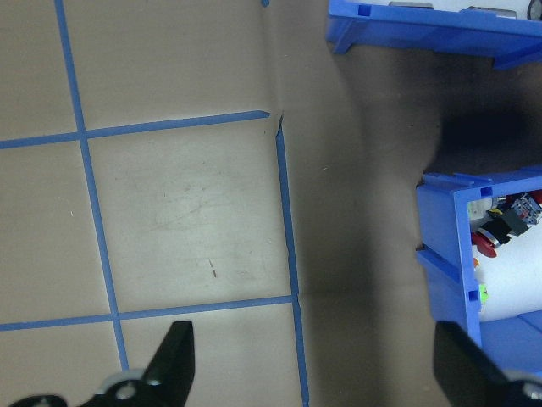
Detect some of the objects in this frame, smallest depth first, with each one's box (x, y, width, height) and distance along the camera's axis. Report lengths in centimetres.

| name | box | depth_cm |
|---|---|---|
| blue plastic bin | [327, 0, 215, 70] | 37.8 |
| black plastic part | [501, 209, 27, 27] | 44.2 |
| black plastic part | [478, 217, 34, 27] | 45.3 |
| red plastic part | [471, 232, 26, 26] | 45.9 |
| blue plastic bin | [418, 165, 124, 211] | 46.2 |
| small green object | [479, 284, 10, 20] | 48.7 |
| white paper roll | [476, 224, 66, 97] | 49.5 |

